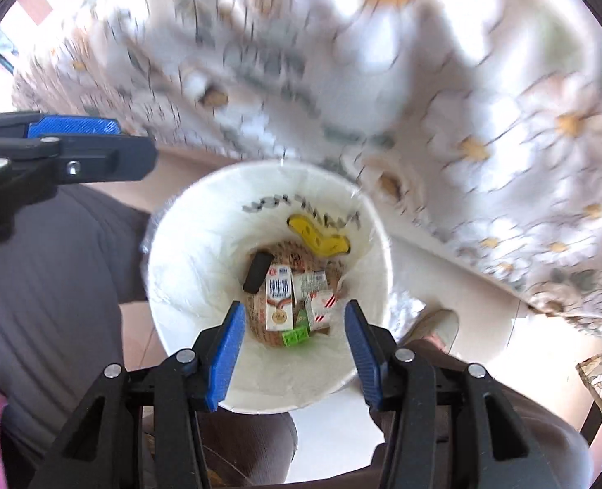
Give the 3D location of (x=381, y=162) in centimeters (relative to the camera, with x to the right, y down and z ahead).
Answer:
(6.3, -6.4, 18.4)

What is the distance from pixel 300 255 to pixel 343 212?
0.230 meters

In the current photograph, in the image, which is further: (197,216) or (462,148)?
(197,216)

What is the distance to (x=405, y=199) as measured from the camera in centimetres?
20.2

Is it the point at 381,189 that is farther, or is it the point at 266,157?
the point at 266,157

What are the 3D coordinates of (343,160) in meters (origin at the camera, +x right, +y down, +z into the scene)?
(0.038, -0.074, 0.213)

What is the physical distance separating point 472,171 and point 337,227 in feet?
0.691

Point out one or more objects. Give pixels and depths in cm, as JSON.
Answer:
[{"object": "shared bin", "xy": [181, 273], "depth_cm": 28.5}, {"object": "white bin", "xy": [198, 240], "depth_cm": 31.0}]

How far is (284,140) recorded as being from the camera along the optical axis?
0.212 metres

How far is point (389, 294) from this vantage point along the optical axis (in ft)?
0.685

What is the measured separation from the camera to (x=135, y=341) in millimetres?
640

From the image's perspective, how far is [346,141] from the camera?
0.169 metres

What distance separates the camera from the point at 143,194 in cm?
64.4

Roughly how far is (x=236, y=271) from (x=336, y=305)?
0.181m

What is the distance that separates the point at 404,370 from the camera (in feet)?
0.228

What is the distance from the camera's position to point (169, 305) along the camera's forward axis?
250mm

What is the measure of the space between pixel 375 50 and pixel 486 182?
0.092 m

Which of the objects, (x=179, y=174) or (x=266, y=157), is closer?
(x=266, y=157)
